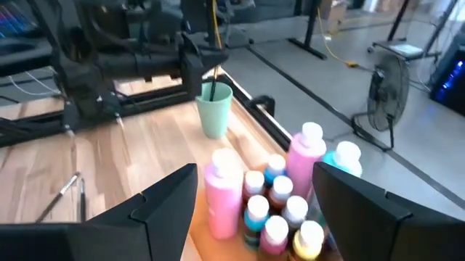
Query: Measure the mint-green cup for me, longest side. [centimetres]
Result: About 12.5 centimetres
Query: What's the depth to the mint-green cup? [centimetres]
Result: About 48.5 centimetres
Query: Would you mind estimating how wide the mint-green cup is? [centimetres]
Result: About 6.8 centimetres
